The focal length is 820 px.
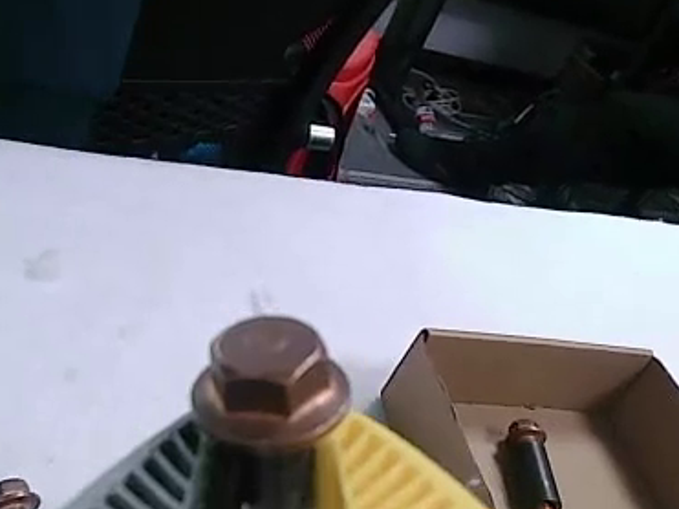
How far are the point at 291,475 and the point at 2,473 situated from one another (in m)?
0.235

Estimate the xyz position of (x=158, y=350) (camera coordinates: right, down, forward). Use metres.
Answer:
(-0.084, 0.045, 0.381)

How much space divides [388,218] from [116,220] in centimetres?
18.3

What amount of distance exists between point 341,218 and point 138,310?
0.544 ft

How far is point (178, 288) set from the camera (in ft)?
1.369

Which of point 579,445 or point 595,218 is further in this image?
point 595,218

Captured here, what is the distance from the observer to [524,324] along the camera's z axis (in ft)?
1.675

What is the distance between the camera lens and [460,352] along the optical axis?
40.0 centimetres

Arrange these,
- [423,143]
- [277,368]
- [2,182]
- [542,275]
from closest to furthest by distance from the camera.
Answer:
[277,368]
[2,182]
[542,275]
[423,143]

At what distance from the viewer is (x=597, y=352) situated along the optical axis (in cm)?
43.2

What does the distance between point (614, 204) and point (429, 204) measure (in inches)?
51.77

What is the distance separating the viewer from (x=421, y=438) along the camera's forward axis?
1.227 ft

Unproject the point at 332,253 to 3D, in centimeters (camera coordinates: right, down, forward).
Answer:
(-0.4, -0.1, 48.7)

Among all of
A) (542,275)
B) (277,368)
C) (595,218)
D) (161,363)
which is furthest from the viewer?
(595,218)

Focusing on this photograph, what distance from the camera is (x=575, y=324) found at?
20.95 inches

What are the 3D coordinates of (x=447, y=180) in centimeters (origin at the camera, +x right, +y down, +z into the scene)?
(24.7, -16.9, 190.4)

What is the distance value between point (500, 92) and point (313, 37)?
1.723 metres

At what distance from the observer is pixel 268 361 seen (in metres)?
0.104

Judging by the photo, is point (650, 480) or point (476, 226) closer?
point (650, 480)

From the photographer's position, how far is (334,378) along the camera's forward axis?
109mm

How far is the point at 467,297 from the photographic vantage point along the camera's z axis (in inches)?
20.00

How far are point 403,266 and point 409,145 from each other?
147.6 cm
